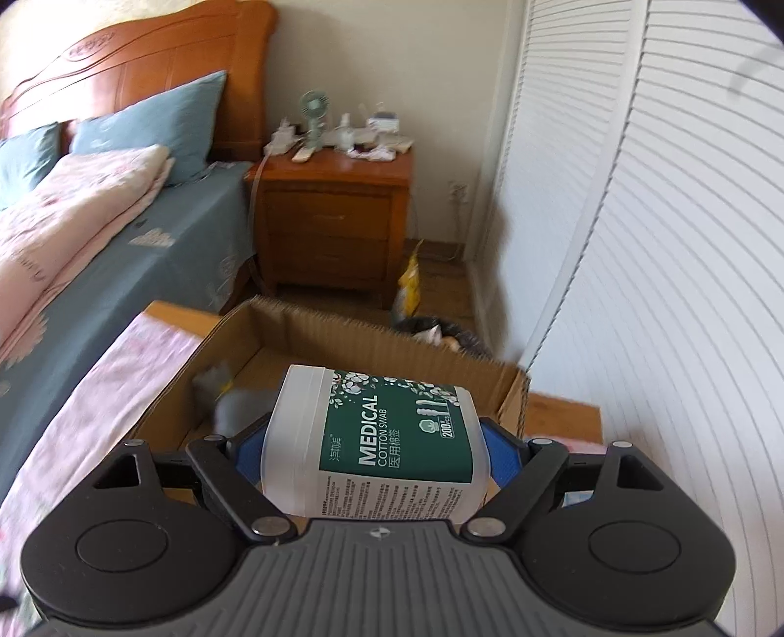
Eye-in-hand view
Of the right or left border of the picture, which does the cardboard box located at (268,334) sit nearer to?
left
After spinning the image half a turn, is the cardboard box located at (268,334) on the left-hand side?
no
